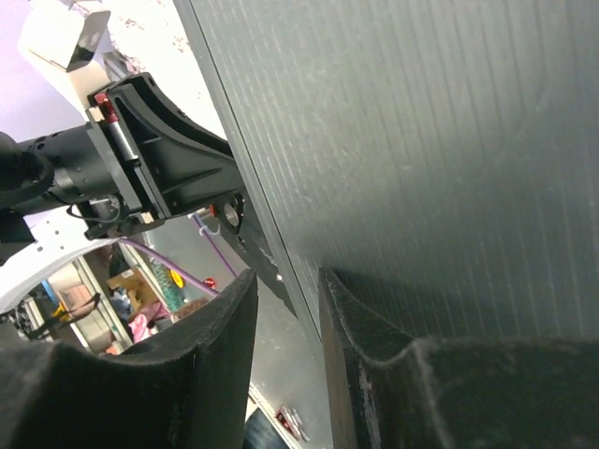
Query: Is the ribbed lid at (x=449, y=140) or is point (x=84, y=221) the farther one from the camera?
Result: point (x=84, y=221)
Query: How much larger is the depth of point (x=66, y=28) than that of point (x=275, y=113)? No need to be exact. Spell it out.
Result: nine centimetres
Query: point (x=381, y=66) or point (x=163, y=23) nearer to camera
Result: point (x=381, y=66)
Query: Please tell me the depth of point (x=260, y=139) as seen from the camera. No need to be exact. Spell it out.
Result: fourteen centimetres
